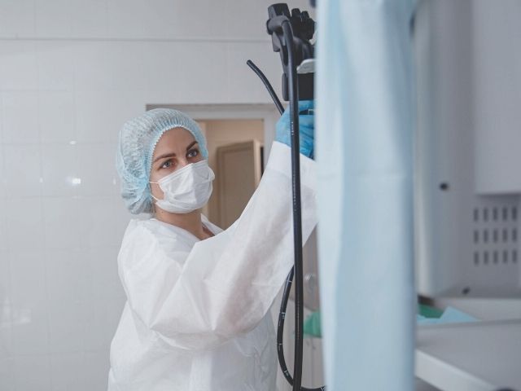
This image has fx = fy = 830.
Prompt: How far apart, point to point, are the gown sleeve at 222,265 and the white face mask at 186,188?
Response: ~1.5 ft

Prompt: Is the hair net nearer the camera than point 367,265 is?
Response: Nope

Prompt: the camera and point 220,252 less than 10 ft apart?
Response: Yep

Prompt: How far is the black endoscope tube at 290,274 from where the picture was taken?
Response: ~5.6 ft

Prompt: Estimate the camera's range to the gown sleeve at 222,265.
Response: ~5.4 ft

Prompt: closest to cam between the white face mask and point 361,105?
Response: Point 361,105

Prompt: Would you say point 477,221 sits under 2.2 ft away from the camera?
Response: Nope

